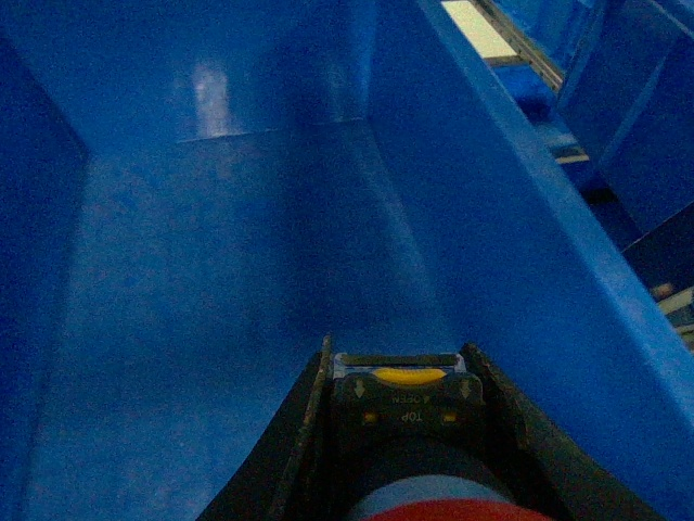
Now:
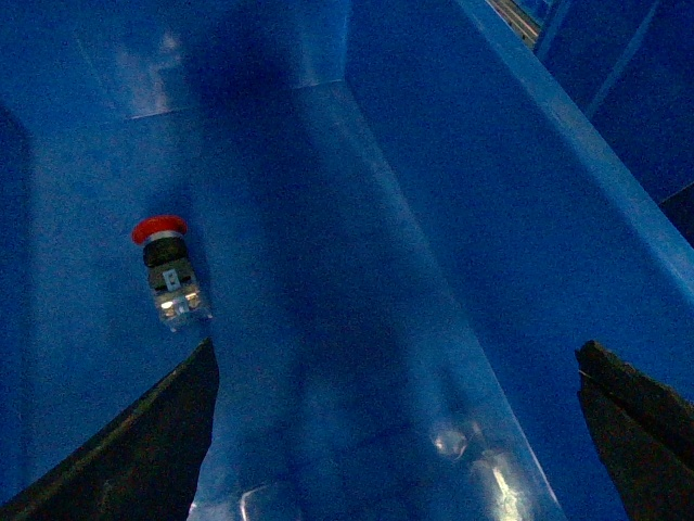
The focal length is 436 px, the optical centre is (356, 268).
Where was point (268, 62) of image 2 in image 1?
[299, 99]
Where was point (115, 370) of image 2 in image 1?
[127, 358]
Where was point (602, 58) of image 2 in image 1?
[613, 110]
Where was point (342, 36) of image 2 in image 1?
[367, 79]
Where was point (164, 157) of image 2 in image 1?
[198, 177]
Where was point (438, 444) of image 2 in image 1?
hidden
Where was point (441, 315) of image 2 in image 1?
[432, 337]
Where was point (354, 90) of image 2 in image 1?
[375, 128]
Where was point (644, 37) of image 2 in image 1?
[650, 92]
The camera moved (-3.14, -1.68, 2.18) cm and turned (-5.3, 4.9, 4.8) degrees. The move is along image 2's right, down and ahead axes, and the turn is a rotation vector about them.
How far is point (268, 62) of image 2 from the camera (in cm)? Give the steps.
Match in image 1: (299, 99)
Lens distortion: small
Corrected for the turn = (299, 99) rotated by (5.3, -4.9, -4.8) degrees = (241, 55)
Parallax in x = 241 - 268 = -27 px
Pixels from centre = 241 - 356 = -115 px
Depth = (focal length * move right - pixels from centre * move ahead) / parallax = (436 * (-3.14) - (-115) * 2.18) / (-27) = (-1369.04 - (-250.7)) / (-27) = -1118.34 / (-27) = 41.4 cm
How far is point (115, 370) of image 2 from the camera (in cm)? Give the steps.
Match in image 1: (127, 358)
Lens distortion: small
Corrected for the turn = (127, 358) rotated by (5.3, -4.9, -4.8) degrees = (89, 341)
Parallax in y = 341 - 370 = -29 px
Pixels from centre = 341 - 268 = 73 px
Depth = (focal length * move down - pixels from centre * move ahead) / parallax = (436 * (-1.68) - 73 * 2.18) / (-29) = (-732.48 - 159.14) / (-29) = -891.62 / (-29) = 30.7 cm
